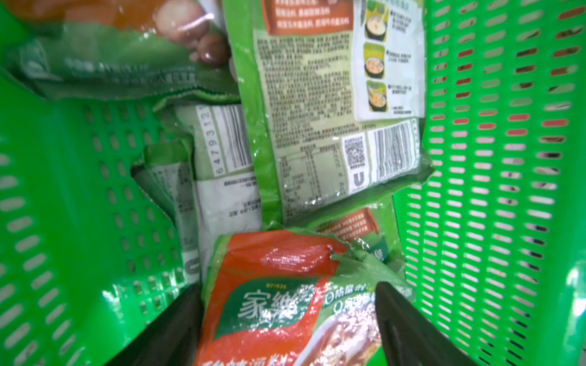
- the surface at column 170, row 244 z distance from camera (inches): 4.3
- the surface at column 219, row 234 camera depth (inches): 3.6
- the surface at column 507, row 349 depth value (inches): 5.1
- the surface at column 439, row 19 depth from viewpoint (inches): 4.9
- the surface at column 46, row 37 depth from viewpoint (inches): 2.6
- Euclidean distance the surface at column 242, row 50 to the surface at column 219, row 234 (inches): 2.8
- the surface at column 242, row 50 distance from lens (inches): 3.1
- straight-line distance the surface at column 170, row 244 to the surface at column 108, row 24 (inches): 3.6
